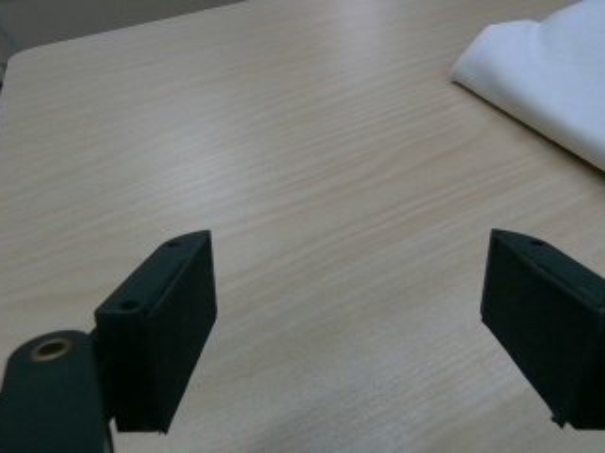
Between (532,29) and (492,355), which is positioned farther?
(532,29)

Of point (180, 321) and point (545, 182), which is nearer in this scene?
point (180, 321)

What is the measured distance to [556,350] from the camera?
72 mm

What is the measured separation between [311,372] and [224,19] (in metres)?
0.387

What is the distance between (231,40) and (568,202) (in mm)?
309

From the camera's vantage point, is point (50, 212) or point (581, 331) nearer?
point (581, 331)

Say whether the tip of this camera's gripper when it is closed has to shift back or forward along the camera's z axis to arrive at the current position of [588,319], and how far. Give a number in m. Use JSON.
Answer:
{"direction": "back", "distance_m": 0.047}

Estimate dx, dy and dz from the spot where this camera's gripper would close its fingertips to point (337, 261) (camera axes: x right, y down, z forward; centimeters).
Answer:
(0.1, 0.8, 6.2)

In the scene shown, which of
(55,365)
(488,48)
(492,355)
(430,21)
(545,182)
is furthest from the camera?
(430,21)

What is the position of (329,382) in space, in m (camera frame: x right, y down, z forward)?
(0.009, 0.052, 0.137)

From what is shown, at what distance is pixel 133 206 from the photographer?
8.42 inches

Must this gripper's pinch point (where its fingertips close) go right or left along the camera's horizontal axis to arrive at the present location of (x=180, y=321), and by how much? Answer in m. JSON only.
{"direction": "left", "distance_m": 0.038}

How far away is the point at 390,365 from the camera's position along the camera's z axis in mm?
139

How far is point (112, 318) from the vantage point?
0.219ft

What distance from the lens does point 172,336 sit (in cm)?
7.7

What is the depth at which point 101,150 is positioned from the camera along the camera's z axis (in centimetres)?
25.6

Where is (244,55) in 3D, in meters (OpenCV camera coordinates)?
(-0.048, -0.144, 0.345)

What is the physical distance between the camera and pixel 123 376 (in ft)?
0.227

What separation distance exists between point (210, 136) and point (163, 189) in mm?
52

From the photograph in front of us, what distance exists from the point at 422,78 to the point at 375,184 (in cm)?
12.5

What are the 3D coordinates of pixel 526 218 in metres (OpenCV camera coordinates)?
(0.102, -0.004, 0.182)

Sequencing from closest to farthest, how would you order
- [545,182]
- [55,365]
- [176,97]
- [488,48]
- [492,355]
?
[55,365]
[492,355]
[545,182]
[488,48]
[176,97]

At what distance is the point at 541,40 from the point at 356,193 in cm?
16.7

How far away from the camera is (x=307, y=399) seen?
0.437 feet

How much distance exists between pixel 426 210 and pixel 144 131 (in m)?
0.186

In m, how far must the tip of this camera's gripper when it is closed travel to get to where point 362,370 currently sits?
0.051

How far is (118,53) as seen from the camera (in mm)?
373
